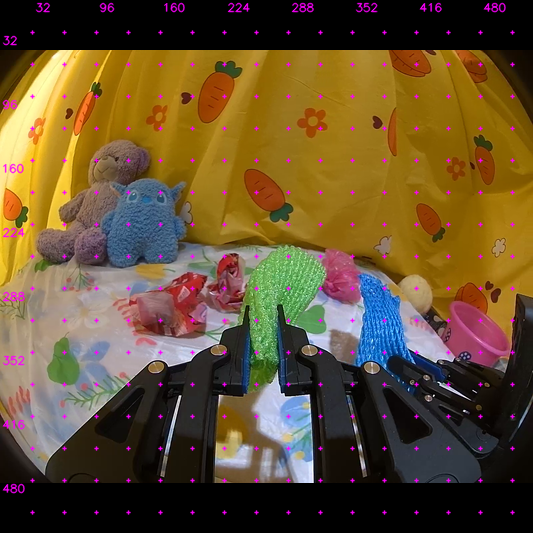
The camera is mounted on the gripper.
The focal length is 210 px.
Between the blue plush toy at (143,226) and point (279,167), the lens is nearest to the blue plush toy at (143,226).
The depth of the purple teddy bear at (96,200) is 37.5 cm.
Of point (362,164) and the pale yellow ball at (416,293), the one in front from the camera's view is point (362,164).
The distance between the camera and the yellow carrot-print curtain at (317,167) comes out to 44.7 cm.
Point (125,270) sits 33.4 cm from the camera.
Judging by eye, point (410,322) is 36.0 cm from the camera.
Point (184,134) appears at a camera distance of 38.6 cm.
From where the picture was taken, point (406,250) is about 55.1 cm away.
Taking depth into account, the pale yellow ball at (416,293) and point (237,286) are 52.2 cm apart.
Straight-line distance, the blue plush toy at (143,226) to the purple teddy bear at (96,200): 20.7 cm.
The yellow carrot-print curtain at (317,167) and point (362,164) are 11.5 cm apart.
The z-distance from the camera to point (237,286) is 31.9 cm.
